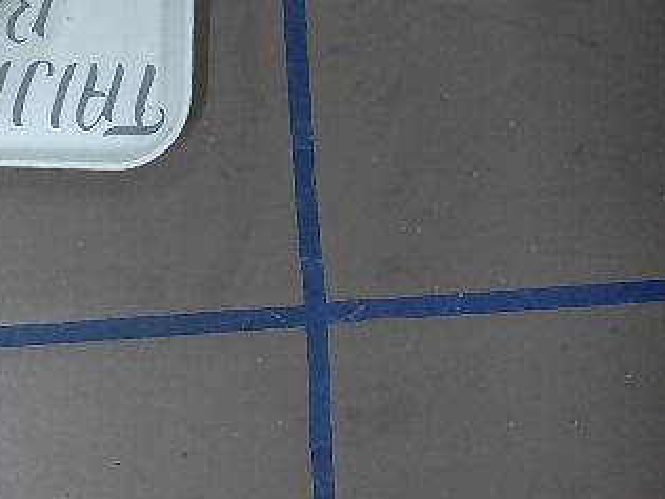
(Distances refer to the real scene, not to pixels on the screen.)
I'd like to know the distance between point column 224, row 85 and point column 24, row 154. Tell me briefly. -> Close to 9.6cm.
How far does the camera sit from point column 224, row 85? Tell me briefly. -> It's about 43.9cm away.
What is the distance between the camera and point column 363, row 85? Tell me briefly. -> Estimated at 44.5cm.
